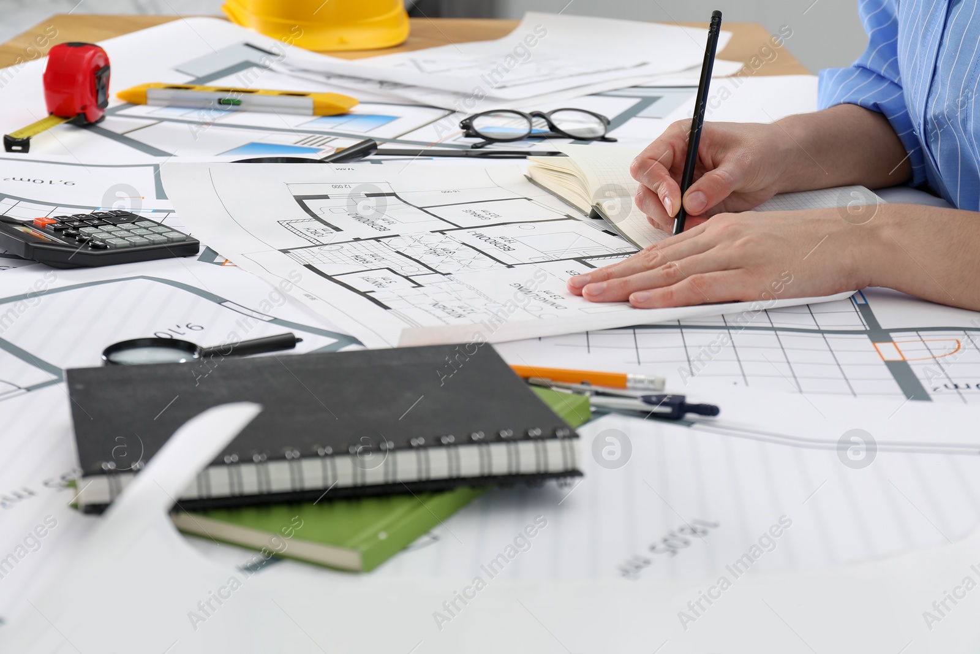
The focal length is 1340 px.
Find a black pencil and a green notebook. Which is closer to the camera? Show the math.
Black pencil: at (699, 117), depth ~ 80.6 cm
Green notebook: at (352, 518), depth ~ 52.9 cm
Comparison: 52.9 < 80.6
Closer to the camera: green notebook
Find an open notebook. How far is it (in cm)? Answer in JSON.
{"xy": [618, 189], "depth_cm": 88.6}
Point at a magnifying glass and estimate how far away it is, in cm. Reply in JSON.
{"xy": [188, 349], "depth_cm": 63.7}
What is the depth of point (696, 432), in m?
0.61
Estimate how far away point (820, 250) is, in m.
0.75
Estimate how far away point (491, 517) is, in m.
0.55
